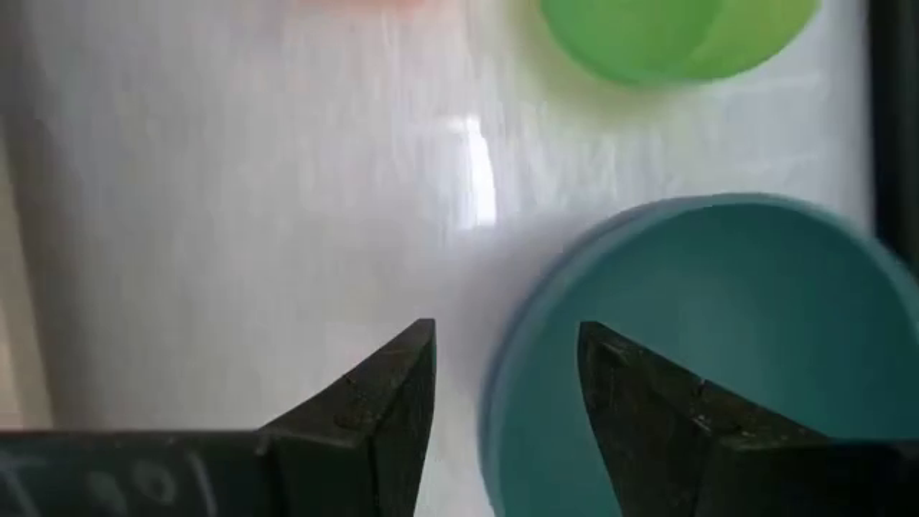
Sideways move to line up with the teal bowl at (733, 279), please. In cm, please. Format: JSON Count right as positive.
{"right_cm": 11.8}

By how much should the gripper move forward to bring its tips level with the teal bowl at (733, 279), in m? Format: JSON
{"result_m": 0.107}

